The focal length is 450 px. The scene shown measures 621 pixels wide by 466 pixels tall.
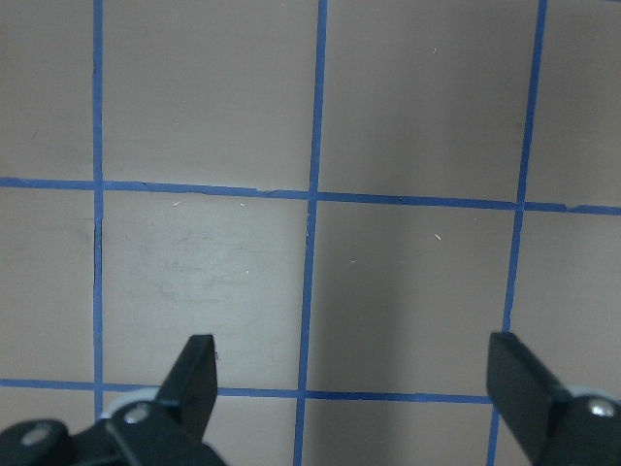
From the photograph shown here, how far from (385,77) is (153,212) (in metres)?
0.300

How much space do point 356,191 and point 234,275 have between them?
0.560 ft

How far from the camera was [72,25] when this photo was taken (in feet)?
1.588

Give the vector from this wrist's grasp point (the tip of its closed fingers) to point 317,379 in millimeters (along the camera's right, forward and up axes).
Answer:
(-12, 386, -139)

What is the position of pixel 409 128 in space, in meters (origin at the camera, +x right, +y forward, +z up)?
(0.103, 0.511, 0.116)

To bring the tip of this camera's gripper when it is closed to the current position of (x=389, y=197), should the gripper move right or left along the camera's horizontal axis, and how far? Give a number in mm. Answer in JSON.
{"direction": "right", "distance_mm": 70}

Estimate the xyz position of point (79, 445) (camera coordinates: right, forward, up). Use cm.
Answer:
(-5.1, 9.7, -4.6)

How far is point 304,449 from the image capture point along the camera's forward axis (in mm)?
556

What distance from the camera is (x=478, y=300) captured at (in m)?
0.540

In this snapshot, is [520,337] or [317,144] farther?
[520,337]

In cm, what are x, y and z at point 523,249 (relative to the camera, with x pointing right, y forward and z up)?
(24.1, 53.5, -2.2)

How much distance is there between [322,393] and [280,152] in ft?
0.953

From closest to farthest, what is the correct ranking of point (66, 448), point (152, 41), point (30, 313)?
1. point (66, 448)
2. point (152, 41)
3. point (30, 313)

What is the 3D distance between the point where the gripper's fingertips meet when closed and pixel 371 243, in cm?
37.2

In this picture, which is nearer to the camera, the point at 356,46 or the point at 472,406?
the point at 356,46

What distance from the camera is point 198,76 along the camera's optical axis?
496 mm

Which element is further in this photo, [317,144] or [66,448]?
[317,144]

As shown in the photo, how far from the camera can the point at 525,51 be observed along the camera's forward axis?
50.5cm

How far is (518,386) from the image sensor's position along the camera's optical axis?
0.121 meters

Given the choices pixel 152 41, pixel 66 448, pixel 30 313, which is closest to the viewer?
pixel 66 448

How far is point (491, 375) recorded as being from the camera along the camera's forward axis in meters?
0.141

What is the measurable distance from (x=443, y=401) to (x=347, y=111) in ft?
1.201

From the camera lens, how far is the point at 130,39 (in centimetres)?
48.8

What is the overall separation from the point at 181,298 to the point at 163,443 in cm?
46.0

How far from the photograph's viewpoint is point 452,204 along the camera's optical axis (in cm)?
52.4

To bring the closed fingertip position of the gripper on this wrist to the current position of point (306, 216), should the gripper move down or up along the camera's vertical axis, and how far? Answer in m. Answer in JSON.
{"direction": "up", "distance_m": 0.056}

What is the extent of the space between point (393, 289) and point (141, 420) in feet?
1.499
